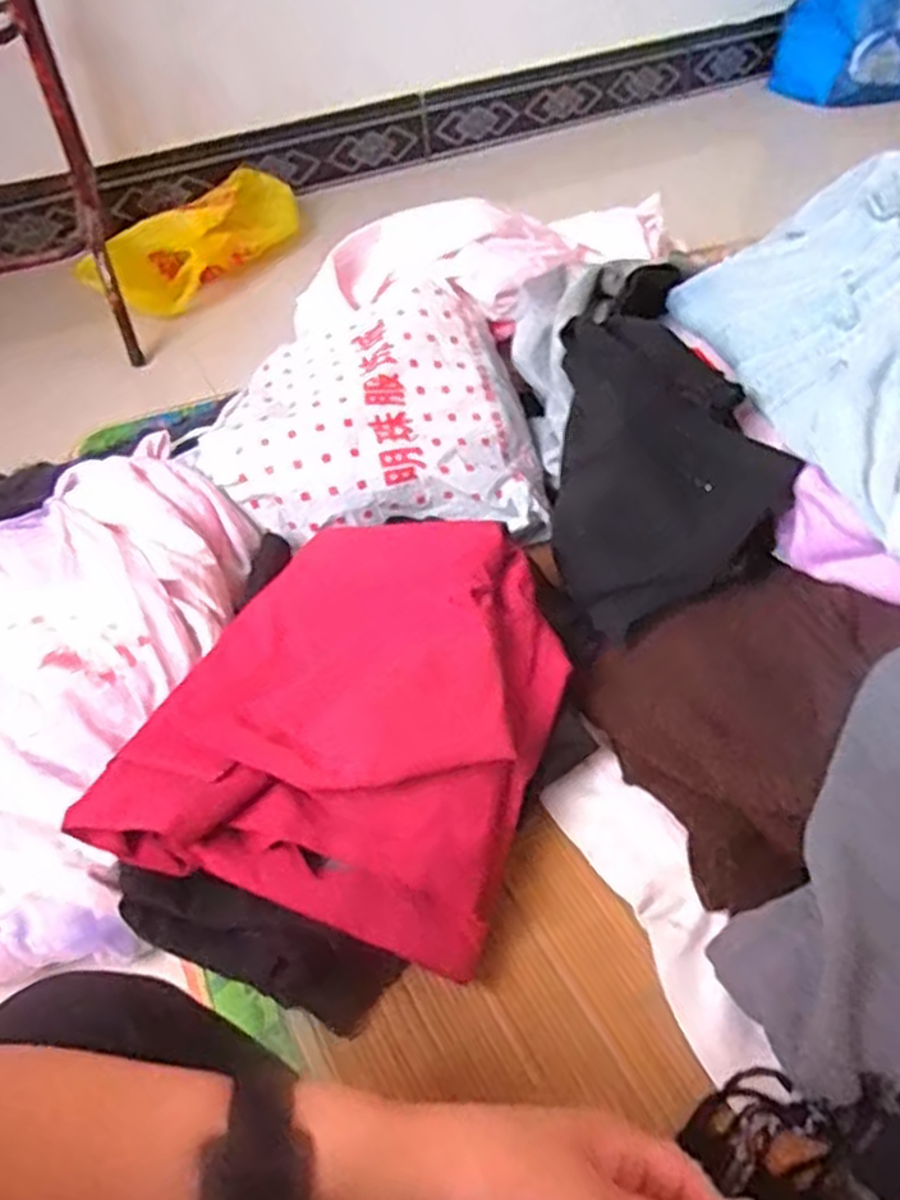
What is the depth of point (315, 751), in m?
0.62
